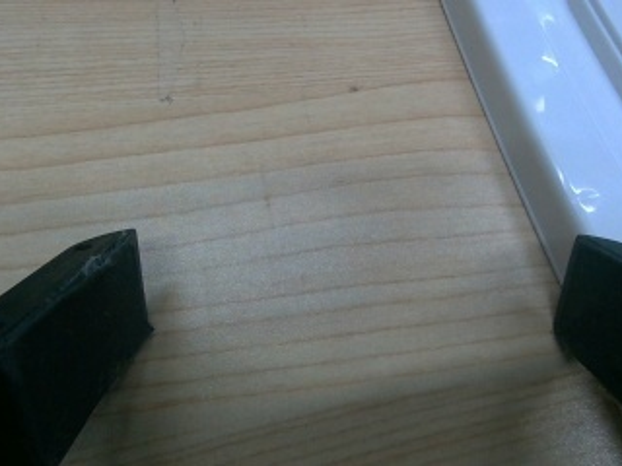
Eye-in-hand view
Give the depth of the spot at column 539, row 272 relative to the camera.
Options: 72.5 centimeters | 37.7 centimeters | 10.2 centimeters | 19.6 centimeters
10.2 centimeters
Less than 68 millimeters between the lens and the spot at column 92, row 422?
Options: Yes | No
No
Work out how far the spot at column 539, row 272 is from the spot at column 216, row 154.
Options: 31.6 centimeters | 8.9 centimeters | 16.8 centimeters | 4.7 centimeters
8.9 centimeters
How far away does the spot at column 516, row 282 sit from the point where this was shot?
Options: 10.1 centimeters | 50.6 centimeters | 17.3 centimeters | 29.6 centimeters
10.1 centimeters
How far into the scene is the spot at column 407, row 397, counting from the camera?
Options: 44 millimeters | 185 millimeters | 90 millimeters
90 millimeters
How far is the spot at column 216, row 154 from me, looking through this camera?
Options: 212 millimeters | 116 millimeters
116 millimeters
